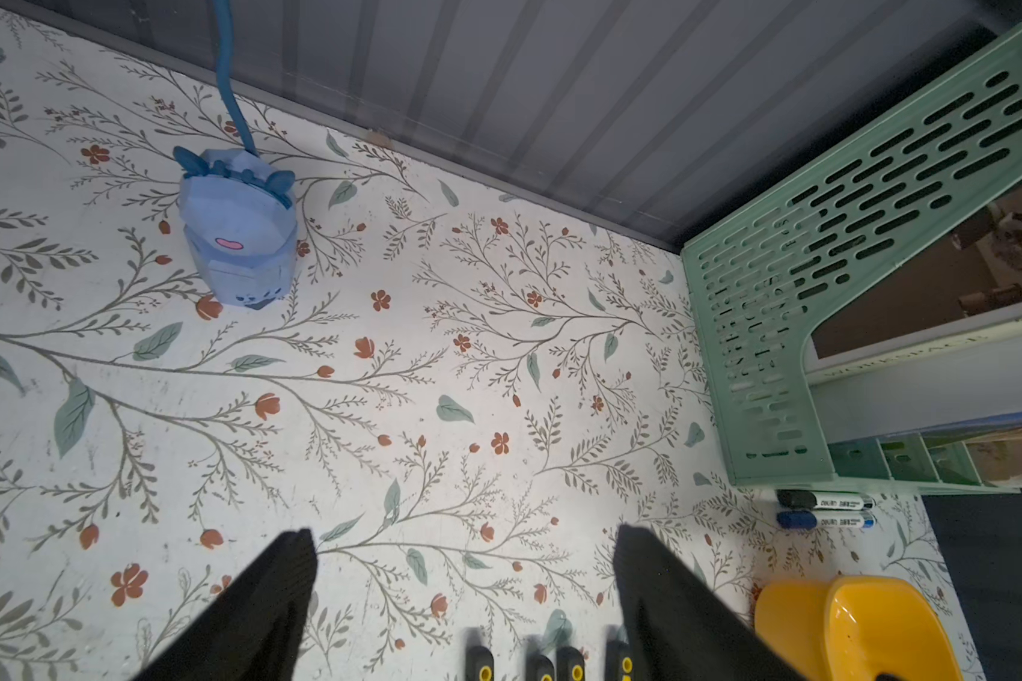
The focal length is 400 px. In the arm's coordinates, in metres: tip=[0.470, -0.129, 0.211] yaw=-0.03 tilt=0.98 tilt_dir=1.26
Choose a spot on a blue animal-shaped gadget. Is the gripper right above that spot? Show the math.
Blue animal-shaped gadget: pixel (237, 204)
Spot straight below the gripper: (343, 539)
Offset right in the image ~ -0.081 m
Offset up in the image ~ 0.142 m
Image right, in the arm's axes = (cos(yaw), sin(yaw)) = (cos(-0.03), sin(-0.03)) = (1.000, -0.030)
Image up, in the arm's axes = (-sin(yaw), cos(yaw)) = (0.030, 1.000)
Move = offset right * image right + offset up * image up = -0.081 * (1.000, -0.030) + 0.142 * (0.030, 1.000) = (-0.077, 0.144) m
Goal = tip + move = (0.470, -0.129) + (-0.077, 0.144) = (0.393, 0.015) m
Distance to move = sqrt((-0.077)**2 + 0.144**2) = 0.163 m
Lined up (within 0.02 m)? 0.163 >= 0.02, so no
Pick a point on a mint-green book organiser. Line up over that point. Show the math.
Mint-green book organiser: pixel (778, 266)
Spot straight below the gripper: (343, 539)
Offset right in the image ~ 0.361 m
Offset up in the image ~ 0.210 m
Image right, in the arm's axes = (cos(yaw), sin(yaw)) = (cos(-0.03), sin(-0.03)) = (1.000, -0.030)
Image up, in the arm's axes = (-sin(yaw), cos(yaw)) = (0.030, 1.000)
Move = offset right * image right + offset up * image up = 0.361 * (1.000, -0.030) + 0.210 * (0.030, 1.000) = (0.367, 0.199) m
Goal = tip + move = (0.470, -0.129) + (0.367, 0.199) = (0.837, 0.070) m
Distance to move = sqrt(0.367**2 + 0.199**2) = 0.417 m
Lined up before moving (within 0.02 m)? 0.417 >= 0.02, so no
